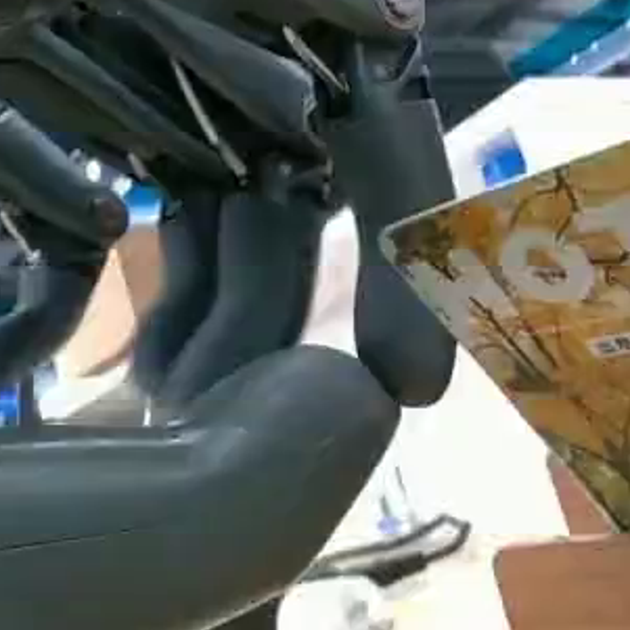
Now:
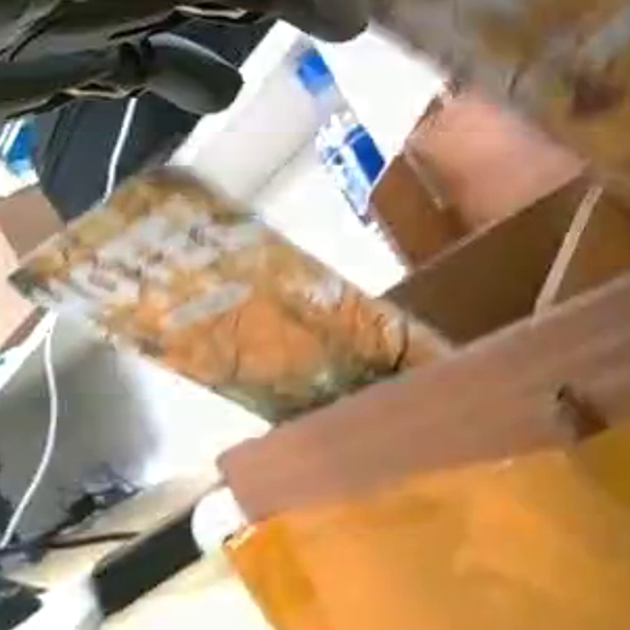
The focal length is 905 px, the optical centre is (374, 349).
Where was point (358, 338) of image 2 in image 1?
out of view
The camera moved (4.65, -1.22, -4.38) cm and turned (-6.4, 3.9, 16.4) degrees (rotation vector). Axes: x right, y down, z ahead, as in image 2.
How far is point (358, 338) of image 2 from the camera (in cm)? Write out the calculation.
Same point in image 1: out of view, so can't triangulate
Estimated depth ≈ 13.2 cm
